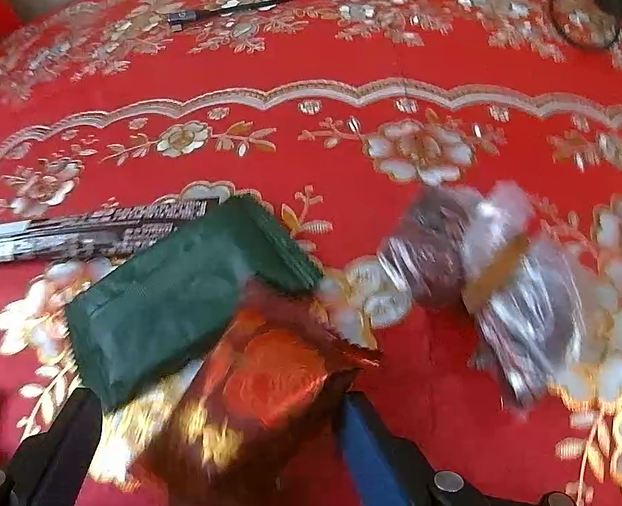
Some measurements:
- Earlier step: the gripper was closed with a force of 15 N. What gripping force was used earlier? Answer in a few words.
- 15 N
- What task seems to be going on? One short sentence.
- A gripper seems to be picking up a shiny red packet from a table.
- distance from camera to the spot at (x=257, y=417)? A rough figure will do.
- ~99 mm
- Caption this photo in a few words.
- Gripper among packets on a floral cloth
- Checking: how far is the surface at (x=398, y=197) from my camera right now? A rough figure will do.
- ~171 mm
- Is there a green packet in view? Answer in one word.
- Yes
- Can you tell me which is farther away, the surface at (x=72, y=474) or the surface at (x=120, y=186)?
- the surface at (x=120, y=186)
